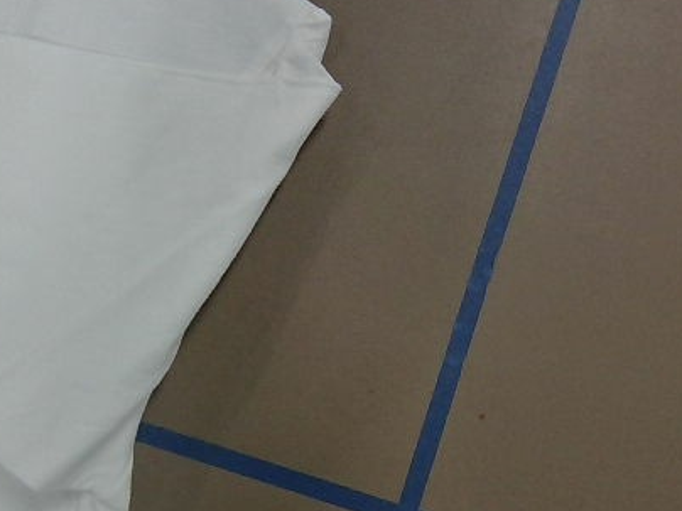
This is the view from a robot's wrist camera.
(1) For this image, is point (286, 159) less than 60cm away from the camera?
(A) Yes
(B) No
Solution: A
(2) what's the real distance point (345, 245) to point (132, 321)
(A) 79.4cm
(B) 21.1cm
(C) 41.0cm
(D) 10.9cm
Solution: D
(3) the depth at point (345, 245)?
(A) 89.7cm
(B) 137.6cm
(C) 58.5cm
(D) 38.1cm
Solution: D
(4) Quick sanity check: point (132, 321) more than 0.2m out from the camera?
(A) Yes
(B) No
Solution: A
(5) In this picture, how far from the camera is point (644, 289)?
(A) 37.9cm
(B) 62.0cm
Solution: A
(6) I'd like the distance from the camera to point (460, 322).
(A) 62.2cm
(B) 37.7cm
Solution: B
